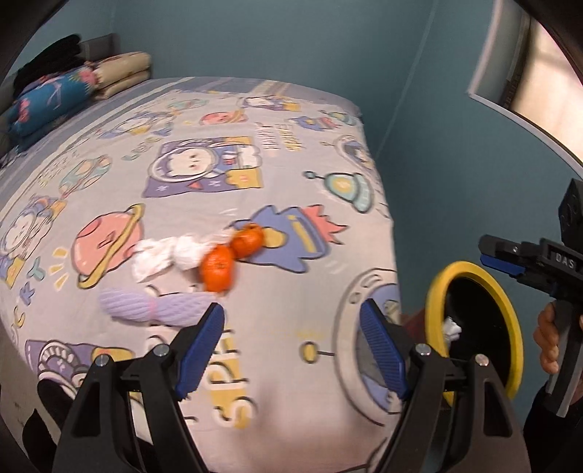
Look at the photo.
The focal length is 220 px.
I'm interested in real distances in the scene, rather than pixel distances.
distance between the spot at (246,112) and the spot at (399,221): 34.9 inches
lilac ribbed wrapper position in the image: (153,304)
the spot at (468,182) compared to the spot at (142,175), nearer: the spot at (142,175)
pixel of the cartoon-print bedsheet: (292,127)
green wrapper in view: 0
